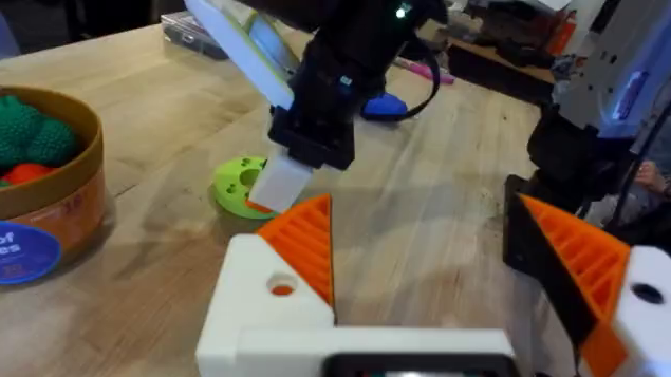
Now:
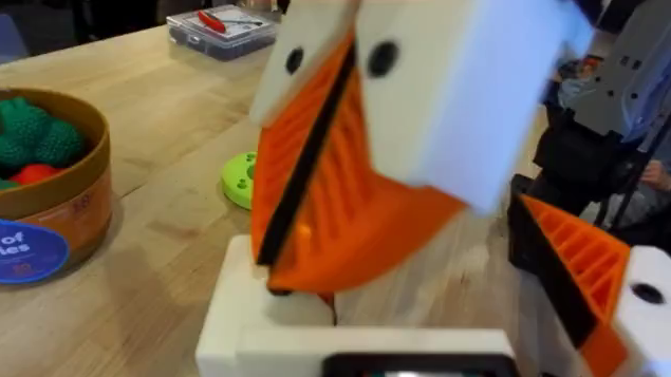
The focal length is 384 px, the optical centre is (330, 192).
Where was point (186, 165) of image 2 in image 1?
[180, 164]
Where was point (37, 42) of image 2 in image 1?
[29, 40]
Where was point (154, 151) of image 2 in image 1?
[148, 150]
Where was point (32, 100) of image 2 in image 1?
[23, 99]
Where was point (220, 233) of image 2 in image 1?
[213, 235]
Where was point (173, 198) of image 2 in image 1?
[167, 197]
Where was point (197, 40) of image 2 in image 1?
[191, 39]
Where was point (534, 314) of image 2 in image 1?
[528, 314]
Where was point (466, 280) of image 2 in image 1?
[461, 278]
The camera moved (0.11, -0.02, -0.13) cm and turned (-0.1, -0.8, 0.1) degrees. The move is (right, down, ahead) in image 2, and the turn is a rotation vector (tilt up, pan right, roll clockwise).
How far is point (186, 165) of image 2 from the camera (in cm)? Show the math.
Same point in image 1: (180, 164)
Lens distortion: small
Without the rotation = (180, 164) rotated by (0.1, 0.8, -0.1) degrees = (186, 164)
Parallax in y = 164 - 165 = -1 px, too small to triangulate
Estimated depth: about 44.2 cm
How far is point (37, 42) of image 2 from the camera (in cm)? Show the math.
Same point in image 1: (29, 40)
Lens distortion: small
Without the rotation = (29, 40) rotated by (0.1, 0.8, -0.1) degrees = (37, 41)
Parallax in y = 41 - 42 = -1 px, too small to triangulate
Estimated depth: about 235.2 cm
